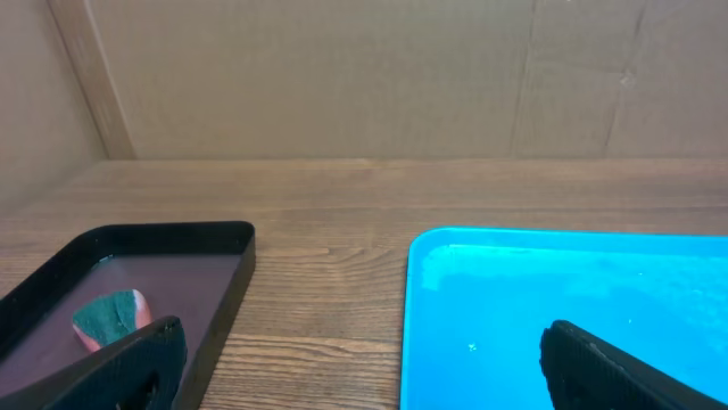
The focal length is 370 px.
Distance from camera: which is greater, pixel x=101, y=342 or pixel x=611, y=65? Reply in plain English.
Comparing pixel x=101, y=342 with pixel x=611, y=65, the object at greater depth is pixel x=611, y=65.
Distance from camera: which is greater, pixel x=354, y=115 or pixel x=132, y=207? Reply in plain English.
Comparing pixel x=354, y=115 with pixel x=132, y=207, the object at greater depth is pixel x=354, y=115.
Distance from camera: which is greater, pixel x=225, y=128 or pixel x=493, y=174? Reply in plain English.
Comparing pixel x=225, y=128 with pixel x=493, y=174, the object at greater depth is pixel x=225, y=128.
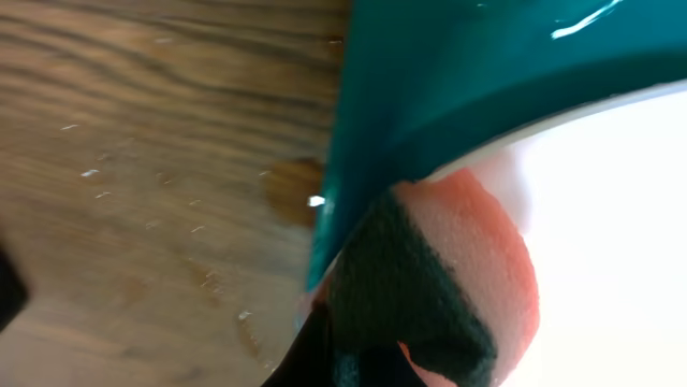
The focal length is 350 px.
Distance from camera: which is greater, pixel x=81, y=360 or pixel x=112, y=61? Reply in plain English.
Comparing pixel x=81, y=360 with pixel x=112, y=61, the object at greater depth is pixel x=81, y=360.
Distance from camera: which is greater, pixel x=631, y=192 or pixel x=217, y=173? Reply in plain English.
Comparing pixel x=631, y=192 with pixel x=217, y=173, the object at greater depth is pixel x=217, y=173.
